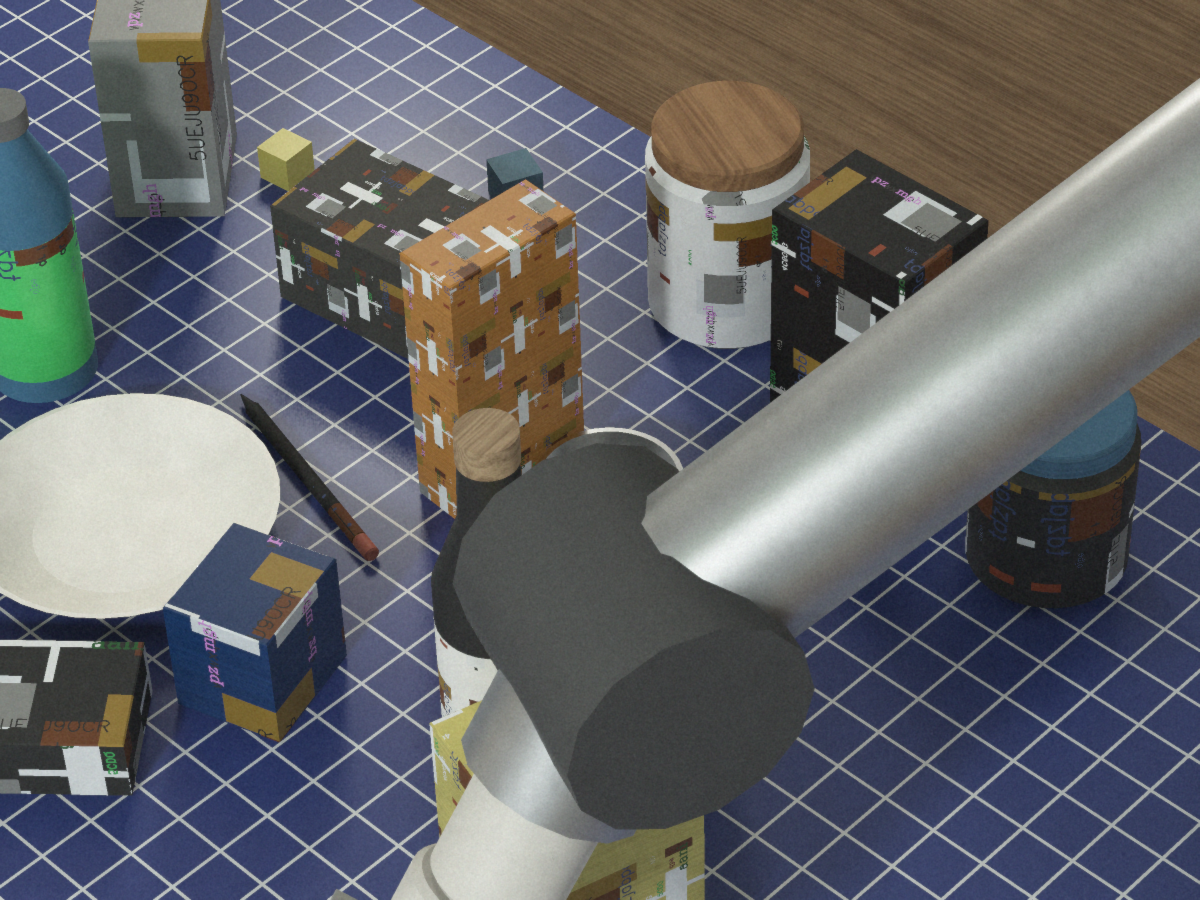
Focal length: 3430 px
1. Compute the depth of the point at (694, 814) in camera coordinates. Answer in meters.
Approx. 1.30 meters
2. Camera-to-pen at (311, 480) range (meters)?
Approx. 1.82 meters
3. What's the depth of the plate at (124, 501) in this frame (meters)?
Approx. 1.82 meters
4. What is the distance between the camera and the jar at (719, 208) (meters)?
Approx. 1.83 meters
5. Could you estimate how far the point at (1109, 343) is from the camera (meters)?
Approx. 1.24 meters
